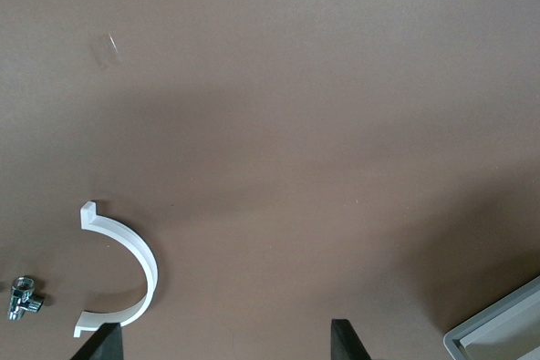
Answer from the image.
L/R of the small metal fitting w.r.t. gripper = left
